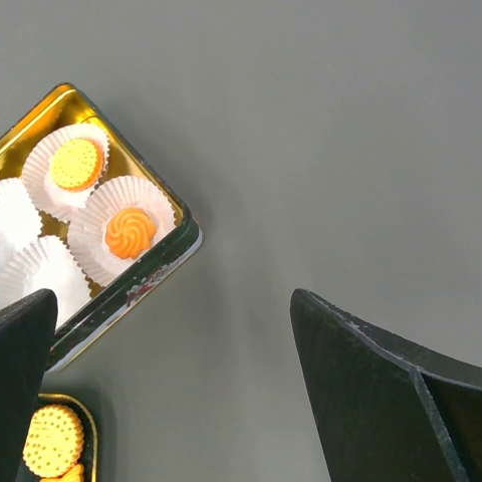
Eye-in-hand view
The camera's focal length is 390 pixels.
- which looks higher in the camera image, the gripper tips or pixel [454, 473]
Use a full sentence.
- The gripper tips are higher in the camera image.
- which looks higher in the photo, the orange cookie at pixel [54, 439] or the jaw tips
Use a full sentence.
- In the photo, the jaw tips appear higher than the orange cookie at pixel [54, 439].
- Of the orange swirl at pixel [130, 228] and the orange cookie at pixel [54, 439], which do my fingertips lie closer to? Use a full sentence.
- Of the two candidates, the orange swirl at pixel [130, 228] and the orange cookie at pixel [54, 439], the one nearest the TCP is the orange swirl.
